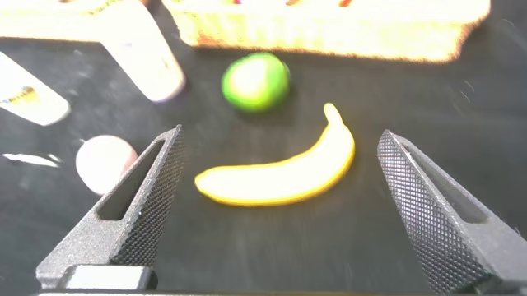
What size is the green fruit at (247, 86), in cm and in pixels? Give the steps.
Physical span ≈ 8.2 cm
Opposite edges: (226, 98), (287, 67)
Span in pixels = √((287 - 226)² + (98 - 67)²) = 68 px
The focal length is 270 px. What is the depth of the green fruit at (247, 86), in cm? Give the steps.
Depth = focal length · physical span / span in pixels = 270 · 8.2 / 68 = 32.6 cm
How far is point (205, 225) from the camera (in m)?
0.297
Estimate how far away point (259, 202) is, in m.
0.282
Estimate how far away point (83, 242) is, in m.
0.072
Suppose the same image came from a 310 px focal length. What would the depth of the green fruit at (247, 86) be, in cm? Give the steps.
Depth = focal length · physical span / span in pixels = 310 · 8.2 / 68 = 37.4 cm
